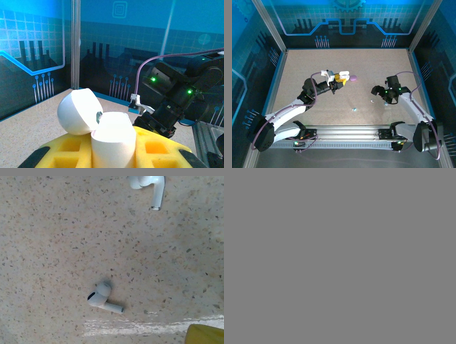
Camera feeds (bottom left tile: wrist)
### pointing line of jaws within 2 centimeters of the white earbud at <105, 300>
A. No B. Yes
A. No

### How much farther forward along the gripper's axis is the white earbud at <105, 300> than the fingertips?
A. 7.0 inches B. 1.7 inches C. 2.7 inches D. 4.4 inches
C. 2.7 inches

